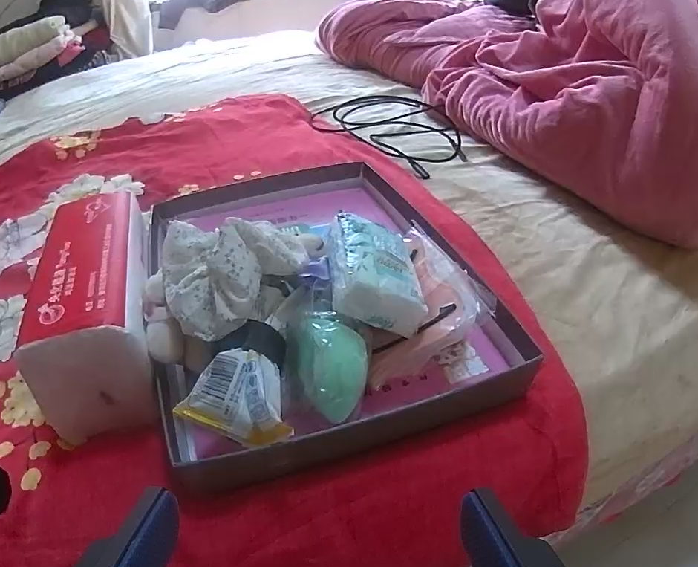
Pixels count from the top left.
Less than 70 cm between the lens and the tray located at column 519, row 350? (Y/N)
Y
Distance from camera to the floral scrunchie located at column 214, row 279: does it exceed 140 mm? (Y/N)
Y
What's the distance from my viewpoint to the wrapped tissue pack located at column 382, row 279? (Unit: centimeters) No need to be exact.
25 cm, roughly.
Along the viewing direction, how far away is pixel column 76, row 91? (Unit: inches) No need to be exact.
48 in, roughly.
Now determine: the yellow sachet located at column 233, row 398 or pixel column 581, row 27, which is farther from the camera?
Pixel column 581, row 27 is more distant.
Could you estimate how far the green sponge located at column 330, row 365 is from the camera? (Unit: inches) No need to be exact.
I'd say 10 in.
